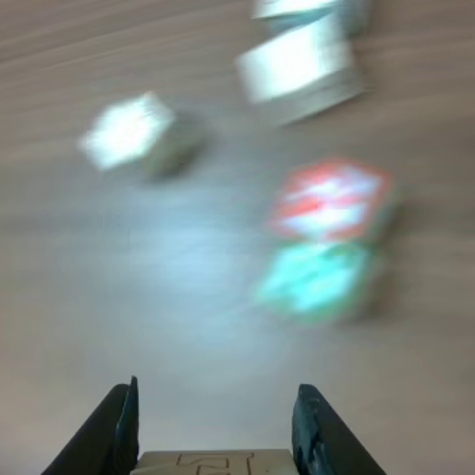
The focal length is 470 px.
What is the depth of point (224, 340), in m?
0.240
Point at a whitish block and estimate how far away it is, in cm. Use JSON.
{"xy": [301, 77], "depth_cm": 21.4}
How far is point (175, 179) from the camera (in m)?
0.272
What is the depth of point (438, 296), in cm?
19.9
